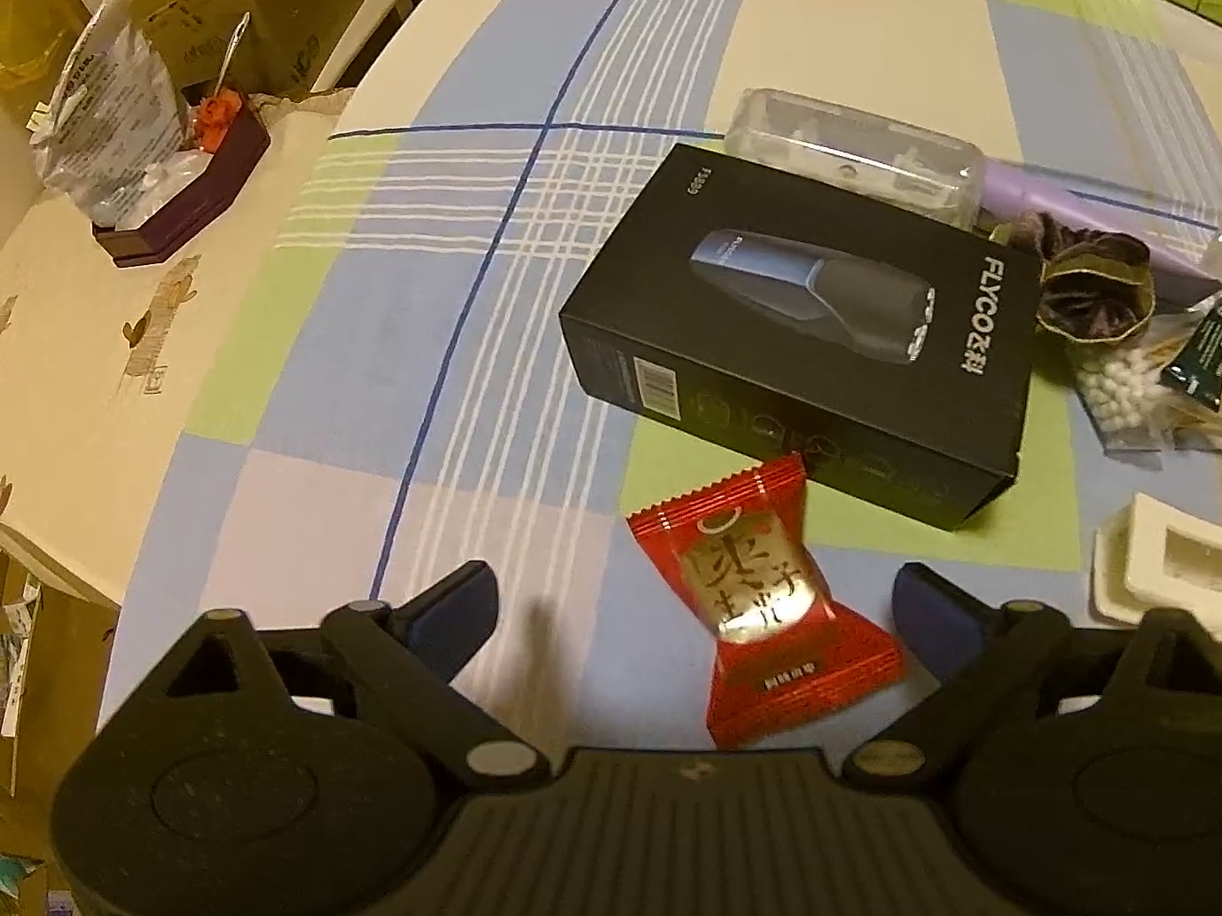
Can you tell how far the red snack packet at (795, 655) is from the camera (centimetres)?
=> 15.3 cm.
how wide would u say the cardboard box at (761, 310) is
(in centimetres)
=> 8.6 cm.
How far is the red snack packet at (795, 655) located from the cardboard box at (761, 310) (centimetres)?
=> 9.0 cm.
